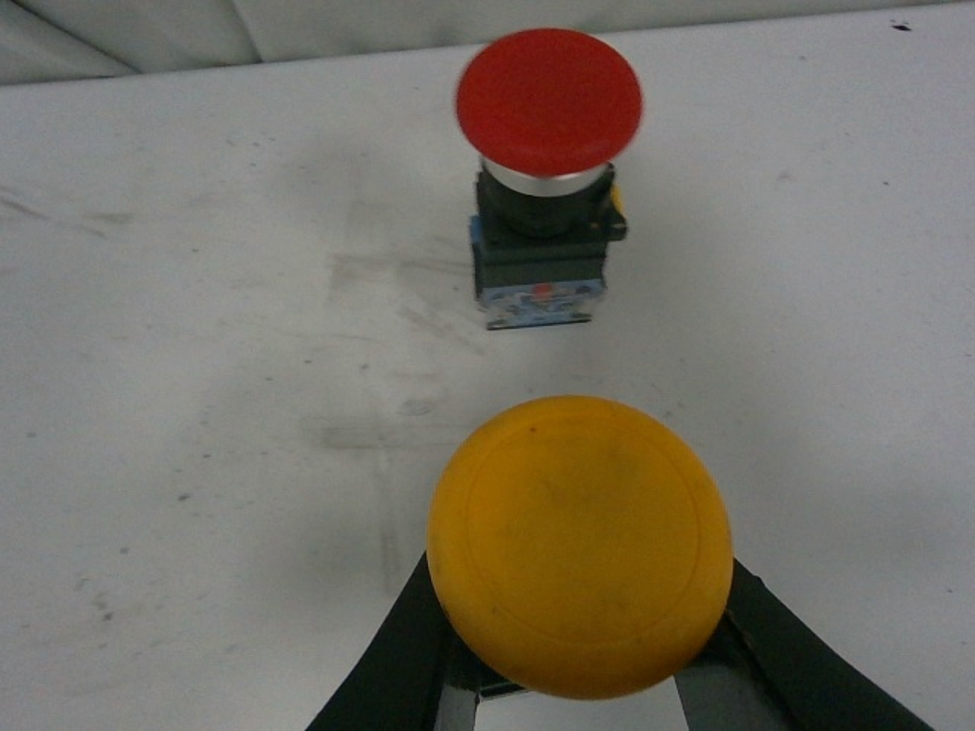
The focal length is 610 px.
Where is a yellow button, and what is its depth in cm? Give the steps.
Location: (581, 536)
Endpoints: (557, 398), (600, 697)
Apparent span = √((600 − 557)² + (697 − 398)²) = 302 px
Real span ≈ 3.5 cm
Distance from the camera = focal length × real span ÷ apparent span = 610 × 3.5 ÷ 302 = 7.1 cm
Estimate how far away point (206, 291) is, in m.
0.188
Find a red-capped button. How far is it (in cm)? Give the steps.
Location: (550, 102)
Endpoints: (457, 102), (642, 102)
Apparent span = 642 − 457 = 185 px
Real span ≈ 3.6 cm
Distance from the camera = focal length × real span ÷ apparent span = 610 × 3.6 ÷ 185 = 11.9 cm
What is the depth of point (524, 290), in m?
0.160
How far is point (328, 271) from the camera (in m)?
0.190
